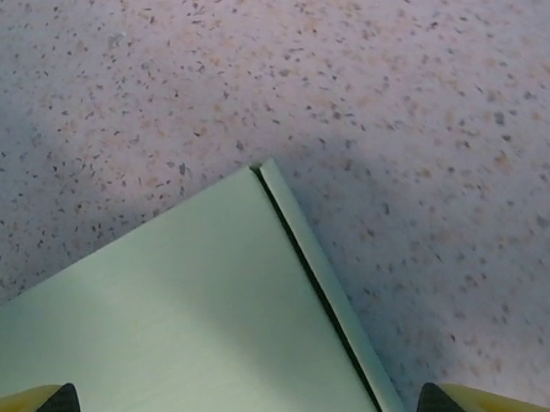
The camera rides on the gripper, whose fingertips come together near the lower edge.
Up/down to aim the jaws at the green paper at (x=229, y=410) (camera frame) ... Down
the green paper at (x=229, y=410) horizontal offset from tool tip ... Left: 0.5cm
